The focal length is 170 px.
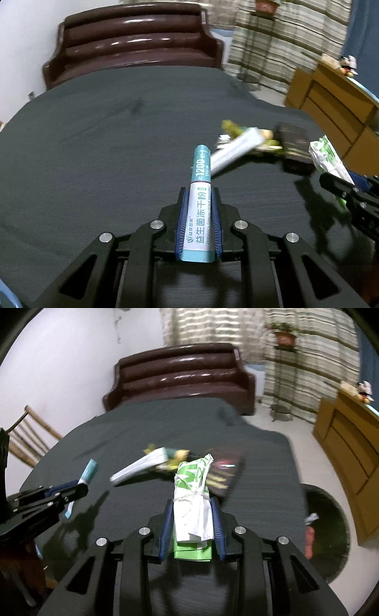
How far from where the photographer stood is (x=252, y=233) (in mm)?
69

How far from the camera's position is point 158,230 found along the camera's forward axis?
0.244 feet

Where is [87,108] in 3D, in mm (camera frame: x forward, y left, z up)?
(270, 199, 86)

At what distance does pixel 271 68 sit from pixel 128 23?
179.2cm

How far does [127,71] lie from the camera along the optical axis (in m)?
0.434

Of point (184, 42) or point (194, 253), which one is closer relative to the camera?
point (194, 253)

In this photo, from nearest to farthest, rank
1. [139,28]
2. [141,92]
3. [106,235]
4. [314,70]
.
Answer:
[106,235], [141,92], [314,70], [139,28]

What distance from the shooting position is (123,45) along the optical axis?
144.7 centimetres

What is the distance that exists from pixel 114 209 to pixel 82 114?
20.9 cm

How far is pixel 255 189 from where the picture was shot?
17.9 centimetres

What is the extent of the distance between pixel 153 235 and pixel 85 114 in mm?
279

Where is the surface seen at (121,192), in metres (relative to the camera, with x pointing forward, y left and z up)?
(0.165, 0.073, -0.041)

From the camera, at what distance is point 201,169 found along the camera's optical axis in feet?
0.417

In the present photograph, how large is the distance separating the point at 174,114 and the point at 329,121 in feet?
4.400

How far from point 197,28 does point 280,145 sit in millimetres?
2096

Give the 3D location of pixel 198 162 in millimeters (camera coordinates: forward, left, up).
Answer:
(132, -7, -7)

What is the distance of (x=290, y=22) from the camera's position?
1.200m

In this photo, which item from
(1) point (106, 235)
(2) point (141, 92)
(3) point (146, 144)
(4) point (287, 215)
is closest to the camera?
(1) point (106, 235)

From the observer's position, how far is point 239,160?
0.682ft

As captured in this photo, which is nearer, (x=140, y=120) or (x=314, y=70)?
(x=140, y=120)

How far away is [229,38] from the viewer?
1792 mm

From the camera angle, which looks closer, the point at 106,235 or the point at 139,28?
the point at 106,235

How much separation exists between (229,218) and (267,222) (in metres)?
0.096
